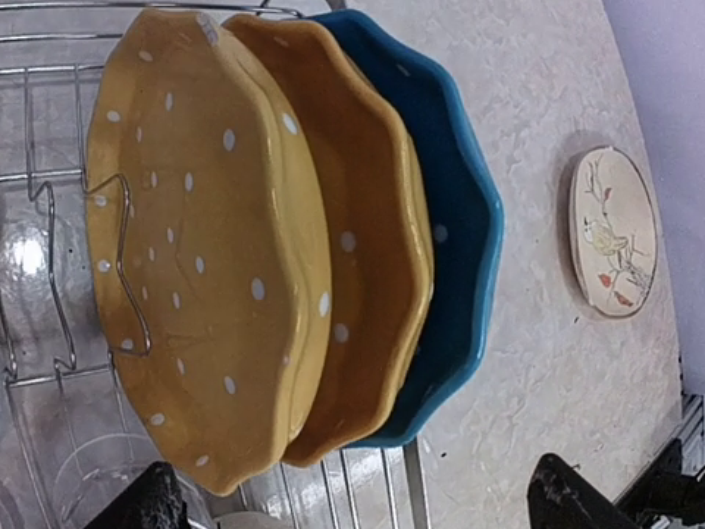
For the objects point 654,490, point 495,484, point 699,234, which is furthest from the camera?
point 699,234

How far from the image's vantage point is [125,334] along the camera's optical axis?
0.814 feet

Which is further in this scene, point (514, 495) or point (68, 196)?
point (514, 495)

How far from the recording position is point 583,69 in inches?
22.13

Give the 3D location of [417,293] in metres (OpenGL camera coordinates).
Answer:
(0.020, -0.009, -0.159)

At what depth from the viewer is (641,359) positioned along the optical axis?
0.60 metres

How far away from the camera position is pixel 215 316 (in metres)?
0.17

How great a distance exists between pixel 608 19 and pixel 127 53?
76.1 centimetres

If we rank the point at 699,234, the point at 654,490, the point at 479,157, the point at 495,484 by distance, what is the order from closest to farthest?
the point at 479,157
the point at 495,484
the point at 654,490
the point at 699,234

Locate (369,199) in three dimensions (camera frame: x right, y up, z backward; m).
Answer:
(0.005, 0.021, -0.168)

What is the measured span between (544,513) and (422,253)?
3.56 inches

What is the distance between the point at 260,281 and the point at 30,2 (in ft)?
0.90

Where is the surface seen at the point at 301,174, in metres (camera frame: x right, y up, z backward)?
(-0.014, 0.025, -0.140)

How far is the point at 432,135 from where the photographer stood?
0.561 ft

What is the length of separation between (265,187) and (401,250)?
0.161 feet

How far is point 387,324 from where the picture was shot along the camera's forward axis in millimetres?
169

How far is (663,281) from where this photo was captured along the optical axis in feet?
2.10

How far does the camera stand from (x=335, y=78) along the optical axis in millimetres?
168

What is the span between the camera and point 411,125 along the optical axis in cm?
17.5

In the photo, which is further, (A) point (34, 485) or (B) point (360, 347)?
(A) point (34, 485)

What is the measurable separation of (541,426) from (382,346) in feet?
1.25

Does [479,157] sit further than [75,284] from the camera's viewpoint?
No

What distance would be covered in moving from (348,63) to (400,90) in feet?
0.07
